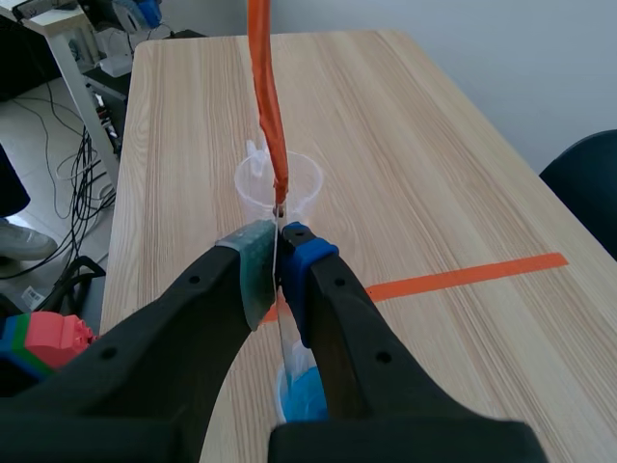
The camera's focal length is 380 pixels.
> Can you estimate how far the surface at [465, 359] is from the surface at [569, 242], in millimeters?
232
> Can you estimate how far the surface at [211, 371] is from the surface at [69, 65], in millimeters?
1035
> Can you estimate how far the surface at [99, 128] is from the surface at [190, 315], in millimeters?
1139
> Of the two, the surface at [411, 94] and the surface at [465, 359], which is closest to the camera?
surface at [465, 359]
